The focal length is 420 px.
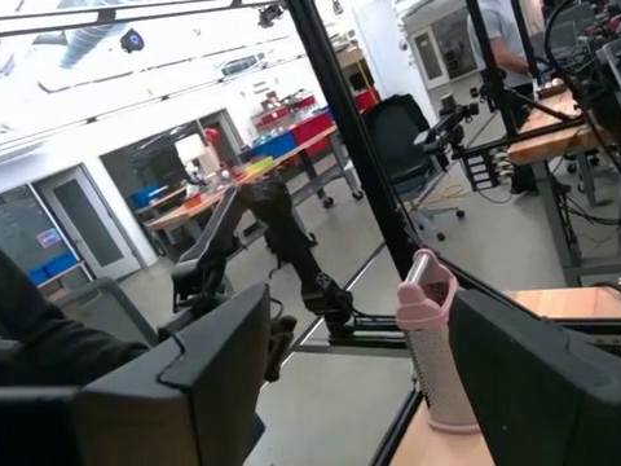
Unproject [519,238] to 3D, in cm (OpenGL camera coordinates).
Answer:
(145.4, -4.0, -287.1)

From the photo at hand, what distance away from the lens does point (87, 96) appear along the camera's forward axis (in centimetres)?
443.7

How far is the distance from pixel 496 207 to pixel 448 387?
324.1cm

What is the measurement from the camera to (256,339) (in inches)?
3.57

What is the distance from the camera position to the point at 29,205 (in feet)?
15.41

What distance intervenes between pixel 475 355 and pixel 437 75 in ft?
18.82

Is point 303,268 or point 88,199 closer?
point 303,268

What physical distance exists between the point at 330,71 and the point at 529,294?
1.897 feet

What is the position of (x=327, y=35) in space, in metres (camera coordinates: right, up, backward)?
(0.028, 0.314, -0.665)

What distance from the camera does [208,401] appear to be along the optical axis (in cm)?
6.5

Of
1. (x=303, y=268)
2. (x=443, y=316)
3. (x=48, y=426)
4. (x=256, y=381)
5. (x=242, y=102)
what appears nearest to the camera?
(x=48, y=426)

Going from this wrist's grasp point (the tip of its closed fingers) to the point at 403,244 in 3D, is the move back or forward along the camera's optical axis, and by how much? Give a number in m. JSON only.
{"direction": "forward", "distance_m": 0.627}

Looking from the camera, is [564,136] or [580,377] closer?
[580,377]

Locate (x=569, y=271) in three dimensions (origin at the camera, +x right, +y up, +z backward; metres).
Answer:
(1.231, -0.181, -1.948)

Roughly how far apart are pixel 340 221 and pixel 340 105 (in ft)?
14.16

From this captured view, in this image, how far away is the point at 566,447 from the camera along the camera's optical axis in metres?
0.06

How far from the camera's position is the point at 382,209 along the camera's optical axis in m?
0.73

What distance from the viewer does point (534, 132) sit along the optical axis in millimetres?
1798

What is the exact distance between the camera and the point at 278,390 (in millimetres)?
2481

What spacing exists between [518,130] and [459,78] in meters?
3.74

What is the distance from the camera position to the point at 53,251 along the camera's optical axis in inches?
189.95

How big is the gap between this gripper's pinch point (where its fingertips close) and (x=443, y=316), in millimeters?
494

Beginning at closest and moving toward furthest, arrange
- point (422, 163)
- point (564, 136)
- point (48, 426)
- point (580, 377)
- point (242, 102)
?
point (48, 426) < point (580, 377) < point (564, 136) < point (422, 163) < point (242, 102)

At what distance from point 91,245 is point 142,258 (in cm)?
58.9

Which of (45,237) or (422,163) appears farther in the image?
(45,237)

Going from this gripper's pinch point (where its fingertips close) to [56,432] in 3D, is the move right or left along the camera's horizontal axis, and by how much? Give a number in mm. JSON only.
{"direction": "left", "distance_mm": 35}

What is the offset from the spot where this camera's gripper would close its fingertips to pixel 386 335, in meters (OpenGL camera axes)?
(0.151, -0.204, -0.798)
